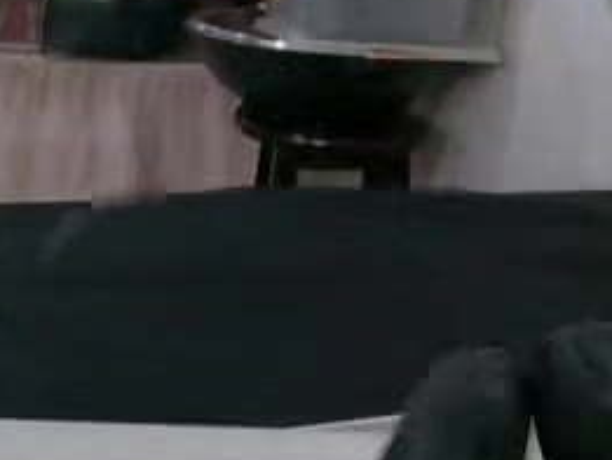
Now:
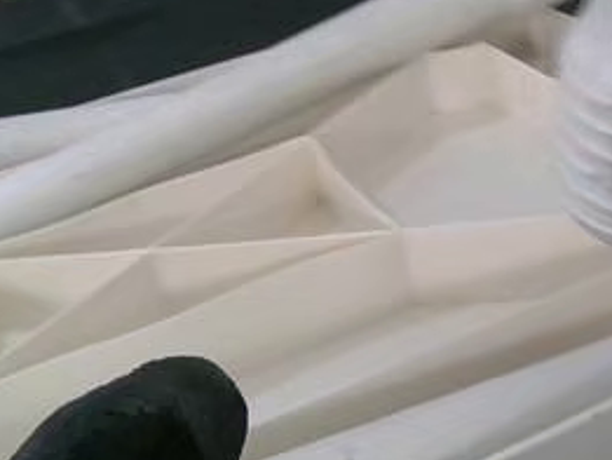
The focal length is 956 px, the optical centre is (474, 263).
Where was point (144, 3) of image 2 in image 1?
[319, 256]
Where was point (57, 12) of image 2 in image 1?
[225, 240]
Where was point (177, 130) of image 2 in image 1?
out of view
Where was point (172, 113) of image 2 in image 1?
out of view
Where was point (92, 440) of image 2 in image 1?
on the gripper
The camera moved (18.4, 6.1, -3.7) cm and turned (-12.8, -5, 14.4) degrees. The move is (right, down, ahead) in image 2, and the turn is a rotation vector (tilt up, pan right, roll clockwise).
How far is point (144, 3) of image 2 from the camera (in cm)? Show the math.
In image 1: (319, 256)
Lens distortion: small
Corrected for the turn = (319, 256) rotated by (12.8, 5, -14.4) degrees = (377, 71)
Parallax in x = 377 - 144 = 233 px
Pixels from centre = 377 - 474 = -97 px
Depth = (focal length * move right - pixels from centre * move ahead) / parallax = (956 * 18.4 - (-97) * (-3.7)) / 233 = (17590.4 - 358.9) / 233 = 17231.5 / 233 = 74.0 cm
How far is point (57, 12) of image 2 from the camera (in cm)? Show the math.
In image 1: (225, 240)
Lens distortion: small
Corrected for the turn = (225, 240) rotated by (12.8, 5, -14.4) degrees = (282, 80)
Parallax in x = 282 - 57 = 225 px
Pixels from centre = 282 - 474 = -192 px
Depth = (focal length * move right - pixels from centre * move ahead) / parallax = (956 * 18.4 - (-192) * (-3.7)) / 225 = (17590.4 - 710.4) / 225 = 16880 / 225 = 75.0 cm
